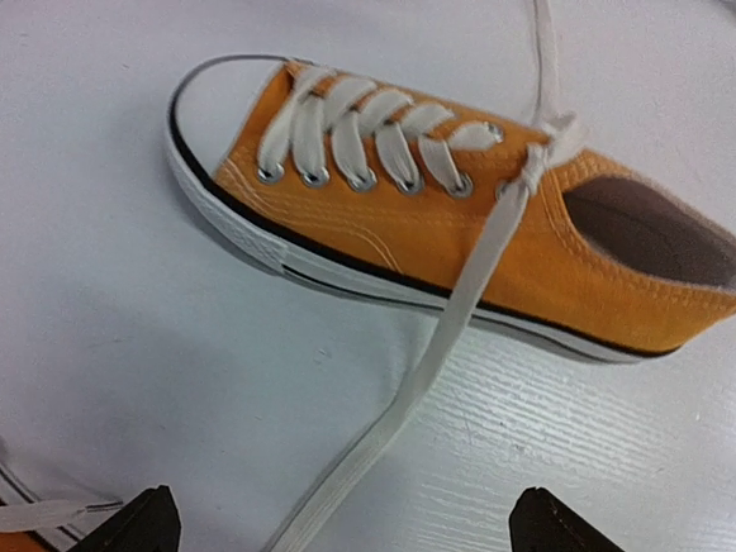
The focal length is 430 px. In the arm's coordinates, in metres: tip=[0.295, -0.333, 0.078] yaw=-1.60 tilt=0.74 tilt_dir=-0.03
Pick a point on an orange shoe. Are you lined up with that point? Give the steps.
Orange shoe: at (351, 182)
Going straight down, the gripper lands at: (351, 477)
Offset right in the picture ≈ 0.000 m
Offset up in the picture ≈ 0.102 m
Picture right, in the arm's axes = (cos(yaw), sin(yaw)) = (cos(-1.60), sin(-1.60)) = (-0.029, -1.000)
Picture up, in the arm's axes = (-sin(yaw), cos(yaw)) = (1.000, -0.029)
Move = offset right · picture right + offset up · picture up = 0.000 · (-0.029, -1.000) + 0.102 · (1.000, -0.029) = (0.102, -0.003) m
Goal = tip + move = (0.295, -0.333) + (0.102, -0.003) = (0.397, -0.336) m
Distance to move = √(0.102² + (-0.003)²) = 0.102 m
Lined up (within 0.02 m)? 0.102 ≥ 0.02, so no
